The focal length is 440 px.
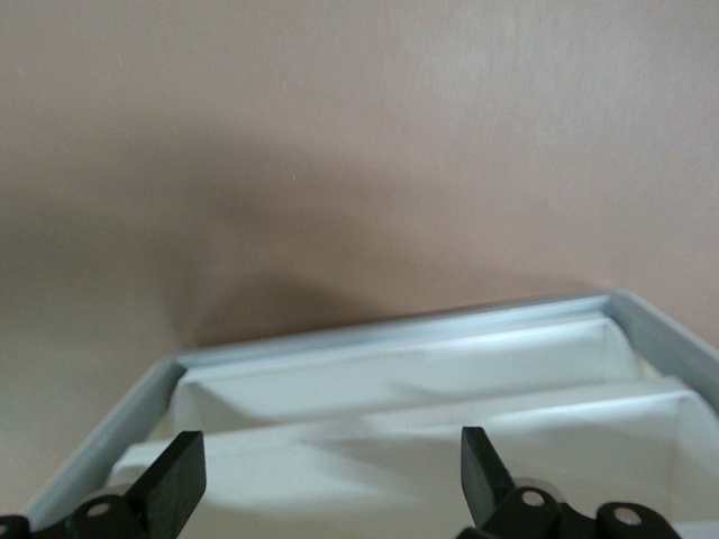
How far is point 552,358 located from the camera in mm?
241

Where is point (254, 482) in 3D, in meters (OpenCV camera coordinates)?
(-0.049, 0.095, 0.197)

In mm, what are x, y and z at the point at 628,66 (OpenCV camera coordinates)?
(129, -101, 209)

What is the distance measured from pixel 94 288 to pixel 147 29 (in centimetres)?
15.5

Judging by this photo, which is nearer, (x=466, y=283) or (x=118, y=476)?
(x=118, y=476)

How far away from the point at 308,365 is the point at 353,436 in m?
0.076

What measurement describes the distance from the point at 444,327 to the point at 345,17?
16.9cm

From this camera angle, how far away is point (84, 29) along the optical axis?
217 mm

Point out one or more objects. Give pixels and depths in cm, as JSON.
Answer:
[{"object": "white drawer fronts", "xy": [393, 450], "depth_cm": 18.7}]

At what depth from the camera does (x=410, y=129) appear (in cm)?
22.6

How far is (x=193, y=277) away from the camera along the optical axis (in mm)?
265

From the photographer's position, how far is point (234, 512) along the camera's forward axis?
0.668 feet

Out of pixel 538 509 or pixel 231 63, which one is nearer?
pixel 538 509

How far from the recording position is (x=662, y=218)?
23.4cm

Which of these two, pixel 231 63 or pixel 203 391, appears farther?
pixel 203 391

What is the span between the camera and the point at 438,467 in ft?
0.618

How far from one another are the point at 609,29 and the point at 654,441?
18.6cm

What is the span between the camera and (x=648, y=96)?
0.213 m
